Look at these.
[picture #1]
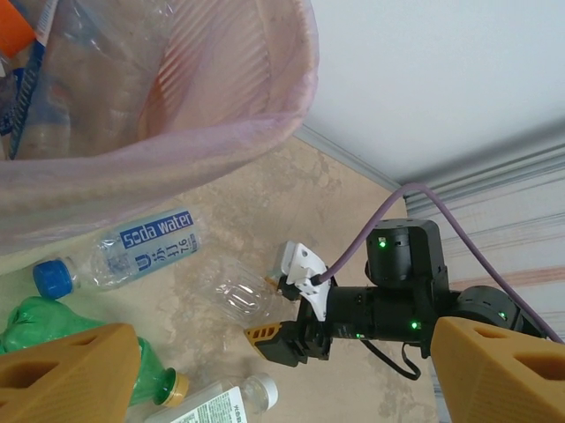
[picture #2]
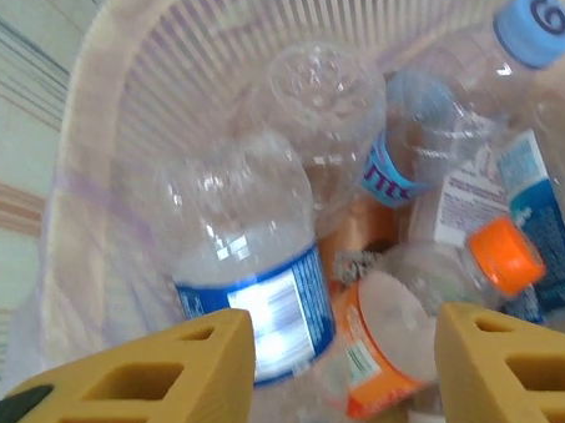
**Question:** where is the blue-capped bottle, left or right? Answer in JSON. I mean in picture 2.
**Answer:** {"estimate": "right"}

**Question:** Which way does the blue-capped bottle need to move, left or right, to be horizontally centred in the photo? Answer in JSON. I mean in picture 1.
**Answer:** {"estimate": "right"}

